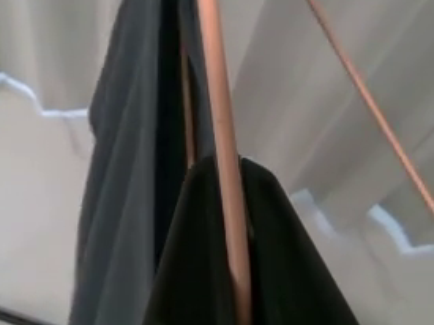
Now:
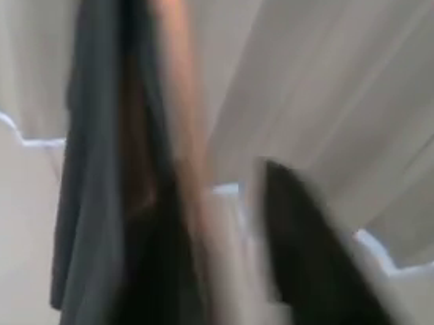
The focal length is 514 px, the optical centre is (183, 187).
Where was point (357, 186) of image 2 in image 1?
[372, 163]
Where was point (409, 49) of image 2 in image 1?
[426, 21]
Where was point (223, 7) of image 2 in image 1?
out of view
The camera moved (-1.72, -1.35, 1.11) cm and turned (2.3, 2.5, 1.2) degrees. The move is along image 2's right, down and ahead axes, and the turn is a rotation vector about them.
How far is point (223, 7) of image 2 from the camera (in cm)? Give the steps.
Match in image 1: out of view, so can't triangulate
Depth by eye ≈ 78.4 cm
